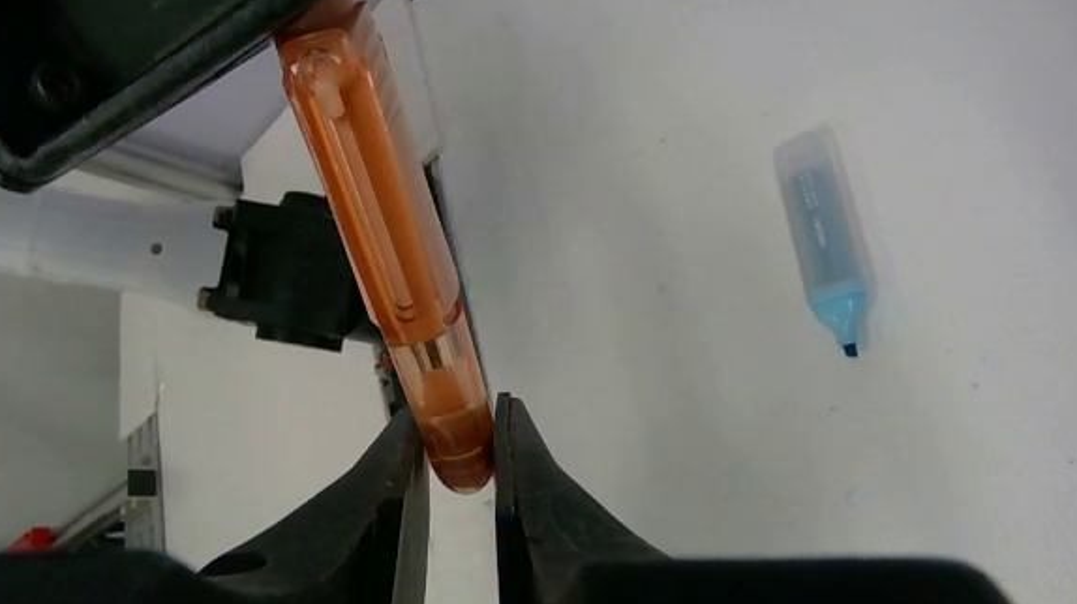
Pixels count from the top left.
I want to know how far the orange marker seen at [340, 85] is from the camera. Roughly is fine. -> 3 inches
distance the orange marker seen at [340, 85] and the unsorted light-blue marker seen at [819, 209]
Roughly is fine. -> 11 inches
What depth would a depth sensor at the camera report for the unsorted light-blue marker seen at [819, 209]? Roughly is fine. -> 13 inches
